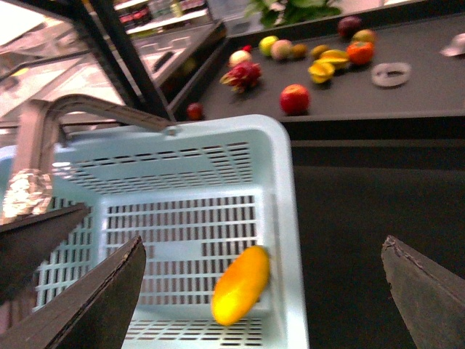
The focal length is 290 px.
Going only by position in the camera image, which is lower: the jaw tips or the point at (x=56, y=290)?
the point at (x=56, y=290)
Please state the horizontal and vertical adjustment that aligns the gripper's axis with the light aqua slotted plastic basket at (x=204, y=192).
left: 2.3 inches, down: 8.2 inches
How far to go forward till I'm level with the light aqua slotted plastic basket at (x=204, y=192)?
~13.9 inches
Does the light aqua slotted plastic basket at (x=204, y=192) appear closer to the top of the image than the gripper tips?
yes
